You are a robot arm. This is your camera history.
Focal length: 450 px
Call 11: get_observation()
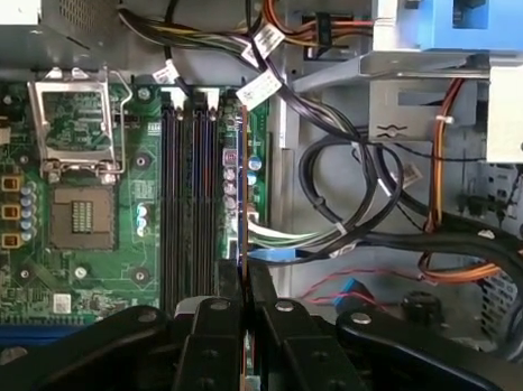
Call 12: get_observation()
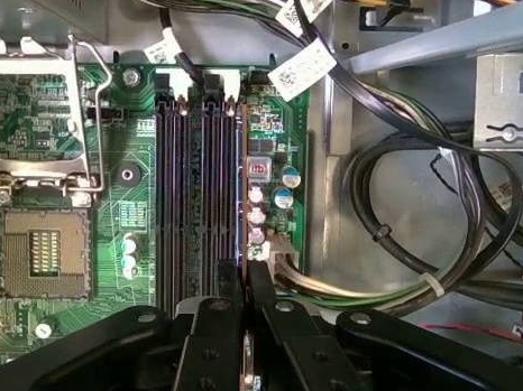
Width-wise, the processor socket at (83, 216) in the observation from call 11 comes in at 1.6 inches.
